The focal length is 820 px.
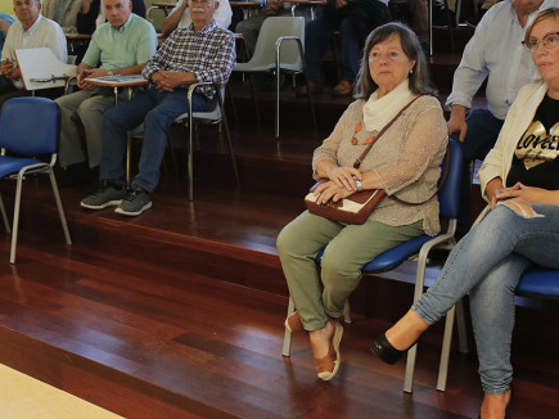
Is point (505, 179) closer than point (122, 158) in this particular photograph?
Yes

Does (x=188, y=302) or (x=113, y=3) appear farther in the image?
(x=113, y=3)

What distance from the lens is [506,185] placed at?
9.25 feet

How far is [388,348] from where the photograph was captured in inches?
98.6

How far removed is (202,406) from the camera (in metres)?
2.65

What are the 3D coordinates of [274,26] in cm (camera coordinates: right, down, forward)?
(-4, -127, 563)

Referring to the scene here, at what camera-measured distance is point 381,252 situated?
281 centimetres

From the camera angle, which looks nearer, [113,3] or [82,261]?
[82,261]

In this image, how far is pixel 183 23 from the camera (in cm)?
555

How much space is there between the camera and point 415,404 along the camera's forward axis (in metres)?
2.67

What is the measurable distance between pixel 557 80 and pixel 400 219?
0.68m

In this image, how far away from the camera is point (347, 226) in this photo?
2.90 metres

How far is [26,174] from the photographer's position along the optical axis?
4.19 m

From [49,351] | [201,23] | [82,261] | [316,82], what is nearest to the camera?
[49,351]

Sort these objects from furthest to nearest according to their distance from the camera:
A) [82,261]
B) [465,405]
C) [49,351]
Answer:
[82,261], [49,351], [465,405]

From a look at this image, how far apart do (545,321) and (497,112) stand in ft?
3.36

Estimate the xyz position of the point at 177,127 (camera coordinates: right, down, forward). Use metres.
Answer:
(-0.72, -0.58, 5.73)

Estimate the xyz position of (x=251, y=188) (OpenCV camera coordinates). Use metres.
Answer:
(-0.17, -0.13, 4.81)

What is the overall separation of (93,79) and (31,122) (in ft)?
1.68

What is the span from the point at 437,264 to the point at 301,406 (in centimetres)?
104

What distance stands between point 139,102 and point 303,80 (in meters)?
1.83

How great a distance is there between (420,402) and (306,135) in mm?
2842

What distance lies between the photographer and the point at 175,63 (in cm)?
490
